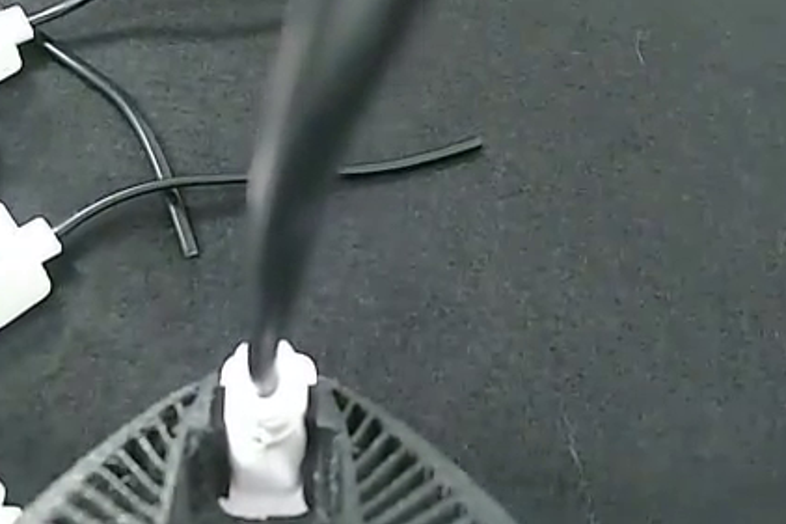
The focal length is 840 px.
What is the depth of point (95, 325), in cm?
23.0
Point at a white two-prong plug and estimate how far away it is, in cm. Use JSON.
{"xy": [261, 452], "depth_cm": 12.1}
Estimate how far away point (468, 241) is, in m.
0.24
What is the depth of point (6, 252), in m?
0.22
